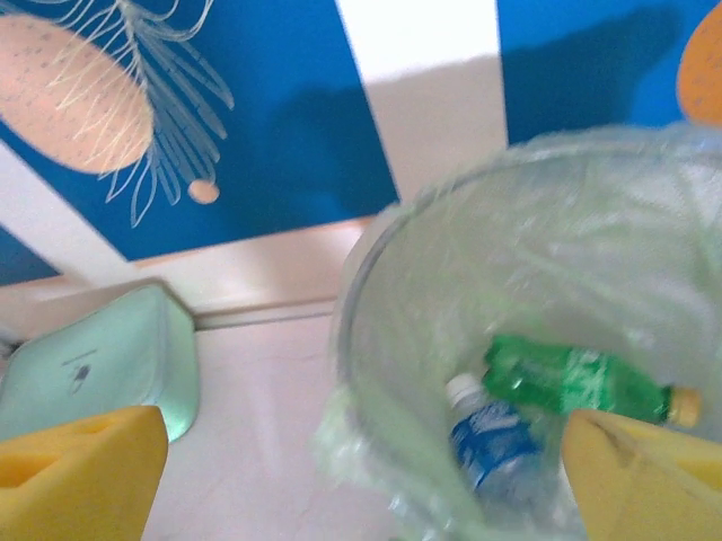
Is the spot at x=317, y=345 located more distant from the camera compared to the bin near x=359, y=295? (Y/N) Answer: Y
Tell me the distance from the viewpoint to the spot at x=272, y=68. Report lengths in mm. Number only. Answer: 408
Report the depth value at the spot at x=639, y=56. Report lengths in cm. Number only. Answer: 37.5
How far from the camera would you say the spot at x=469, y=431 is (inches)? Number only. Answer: 13.5
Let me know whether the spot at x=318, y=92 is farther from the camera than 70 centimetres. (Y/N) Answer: N
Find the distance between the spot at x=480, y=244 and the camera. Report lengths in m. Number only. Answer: 0.332
